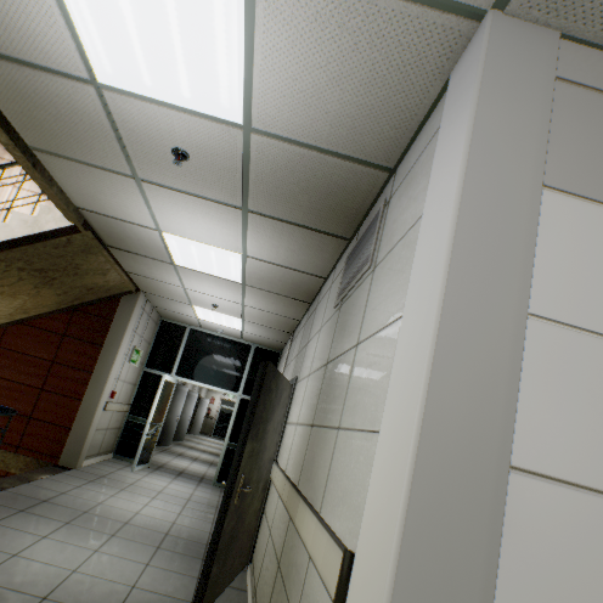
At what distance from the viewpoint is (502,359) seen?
1258 mm

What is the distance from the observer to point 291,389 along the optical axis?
15.2 feet

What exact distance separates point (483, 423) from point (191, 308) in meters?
6.83

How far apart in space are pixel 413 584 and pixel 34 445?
721 cm

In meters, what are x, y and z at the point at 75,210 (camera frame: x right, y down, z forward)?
(-2.61, -1.03, 4.39)

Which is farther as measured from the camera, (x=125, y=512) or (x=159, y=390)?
(x=159, y=390)

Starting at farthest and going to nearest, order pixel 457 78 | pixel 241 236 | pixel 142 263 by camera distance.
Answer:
pixel 142 263 > pixel 241 236 > pixel 457 78

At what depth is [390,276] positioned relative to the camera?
2021 millimetres

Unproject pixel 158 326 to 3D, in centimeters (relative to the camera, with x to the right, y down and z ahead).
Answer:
(-339, 61, 893)

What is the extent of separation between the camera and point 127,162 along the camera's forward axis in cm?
326

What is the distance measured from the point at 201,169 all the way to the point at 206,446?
15.1 m

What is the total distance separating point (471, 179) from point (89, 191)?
3.76 m

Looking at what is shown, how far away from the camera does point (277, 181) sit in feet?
9.96

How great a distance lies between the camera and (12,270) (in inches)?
198

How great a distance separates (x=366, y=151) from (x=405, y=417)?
183 centimetres

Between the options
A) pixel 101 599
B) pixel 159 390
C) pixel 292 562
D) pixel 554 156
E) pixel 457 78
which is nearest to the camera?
pixel 554 156

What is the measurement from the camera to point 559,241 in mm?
1456

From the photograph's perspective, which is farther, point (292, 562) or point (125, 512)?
point (125, 512)

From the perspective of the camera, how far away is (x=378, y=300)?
2106mm

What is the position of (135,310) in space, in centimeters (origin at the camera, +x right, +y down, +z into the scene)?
(-313, 19, 709)

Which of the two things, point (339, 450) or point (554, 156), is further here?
point (339, 450)

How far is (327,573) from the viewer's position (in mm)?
1423

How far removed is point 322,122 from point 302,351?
10.3ft
